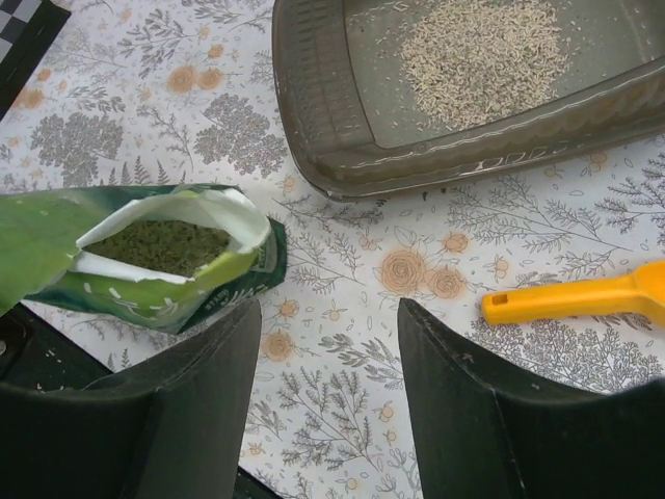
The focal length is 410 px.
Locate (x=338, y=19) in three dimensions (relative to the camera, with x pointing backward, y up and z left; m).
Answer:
(-0.373, 0.216, -0.005)

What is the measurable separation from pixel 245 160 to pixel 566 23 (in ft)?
1.158

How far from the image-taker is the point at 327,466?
365mm

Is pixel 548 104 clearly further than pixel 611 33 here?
No

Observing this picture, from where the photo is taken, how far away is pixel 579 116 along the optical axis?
0.285 m

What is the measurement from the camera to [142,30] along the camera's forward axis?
0.544 m

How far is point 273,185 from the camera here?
44.1cm

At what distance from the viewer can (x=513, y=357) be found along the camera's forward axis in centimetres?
34.6

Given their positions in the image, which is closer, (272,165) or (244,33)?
(272,165)

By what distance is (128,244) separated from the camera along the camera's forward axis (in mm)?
230

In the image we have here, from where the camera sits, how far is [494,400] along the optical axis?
6.2cm

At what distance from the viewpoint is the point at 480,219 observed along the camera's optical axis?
37.8 cm

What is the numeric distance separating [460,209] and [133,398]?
366 millimetres

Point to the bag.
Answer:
[156, 260]

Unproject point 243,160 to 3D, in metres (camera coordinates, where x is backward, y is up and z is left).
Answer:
(-0.458, 0.105, 0.100)

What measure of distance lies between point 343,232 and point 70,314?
33.6 centimetres

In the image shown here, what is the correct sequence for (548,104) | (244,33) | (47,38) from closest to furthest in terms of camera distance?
(548,104) < (244,33) < (47,38)

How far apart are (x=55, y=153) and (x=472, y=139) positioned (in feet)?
1.731
